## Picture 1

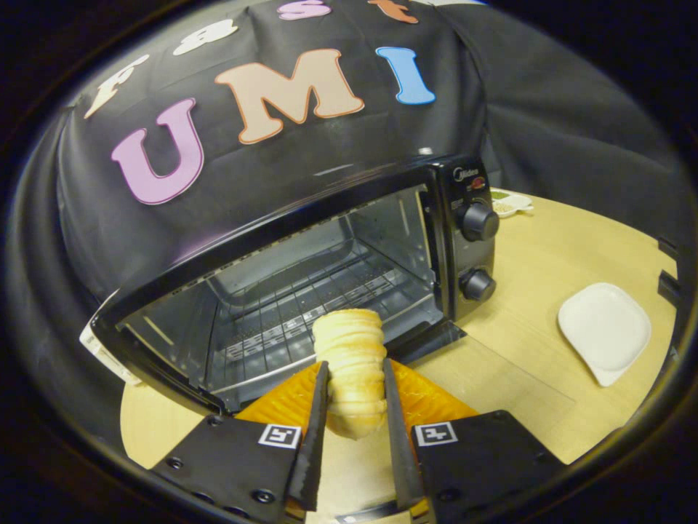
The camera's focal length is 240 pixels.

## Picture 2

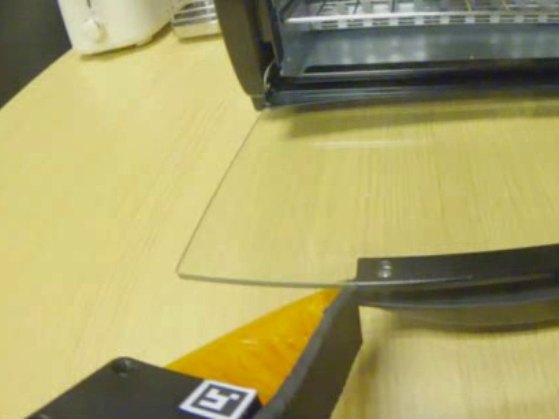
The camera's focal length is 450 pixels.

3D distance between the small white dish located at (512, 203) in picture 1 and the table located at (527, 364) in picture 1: 46cm
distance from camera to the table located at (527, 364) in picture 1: 17cm
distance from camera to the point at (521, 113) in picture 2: 25cm
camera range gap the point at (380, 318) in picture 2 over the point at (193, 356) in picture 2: 7cm
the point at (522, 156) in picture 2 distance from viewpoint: 23cm
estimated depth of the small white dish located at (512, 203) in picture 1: 46cm
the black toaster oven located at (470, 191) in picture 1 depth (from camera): 16cm
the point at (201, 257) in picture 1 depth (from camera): 11cm
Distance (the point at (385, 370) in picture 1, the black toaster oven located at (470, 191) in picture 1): 16cm
